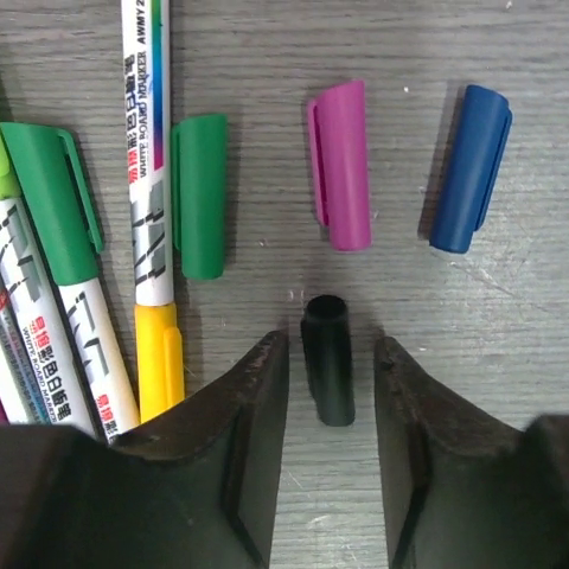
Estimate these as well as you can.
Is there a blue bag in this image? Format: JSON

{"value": false}

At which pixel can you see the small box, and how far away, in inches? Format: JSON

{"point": null, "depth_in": null}

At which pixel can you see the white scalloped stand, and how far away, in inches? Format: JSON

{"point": null, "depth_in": null}

